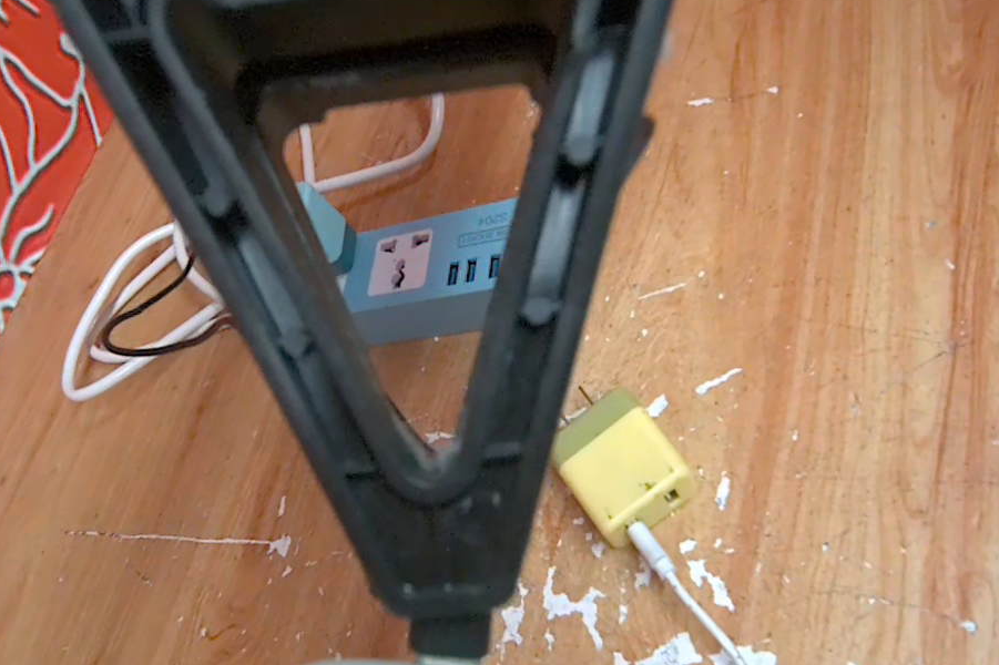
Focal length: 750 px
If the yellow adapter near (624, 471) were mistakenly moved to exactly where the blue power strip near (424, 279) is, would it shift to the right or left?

left

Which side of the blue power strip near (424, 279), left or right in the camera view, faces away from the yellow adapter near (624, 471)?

left

